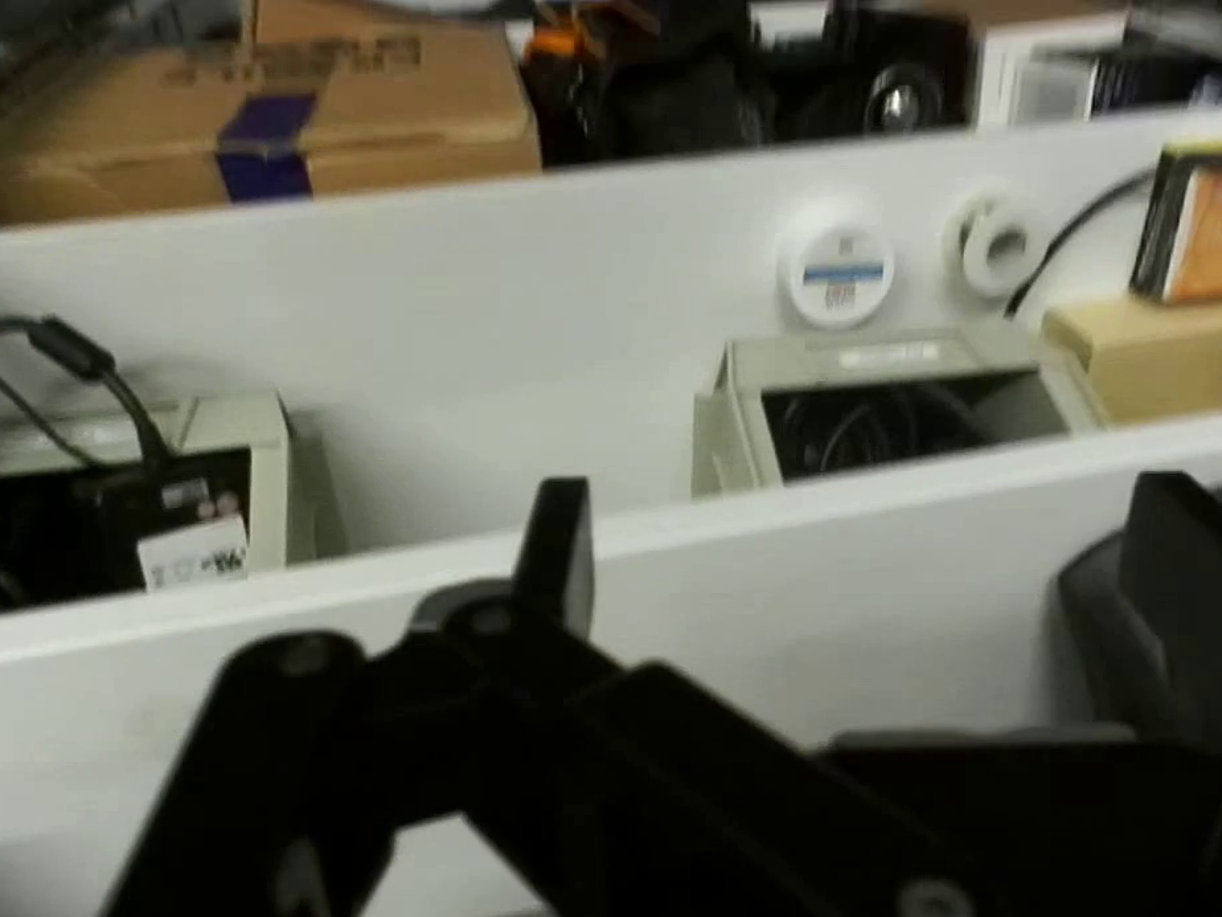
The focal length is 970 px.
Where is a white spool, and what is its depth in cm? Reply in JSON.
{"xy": [996, 242], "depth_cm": 63.6}
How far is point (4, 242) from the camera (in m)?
0.504
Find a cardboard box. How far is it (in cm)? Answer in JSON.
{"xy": [197, 127], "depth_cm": 61.8}
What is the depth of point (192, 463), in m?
0.493
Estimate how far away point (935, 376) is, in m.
0.594
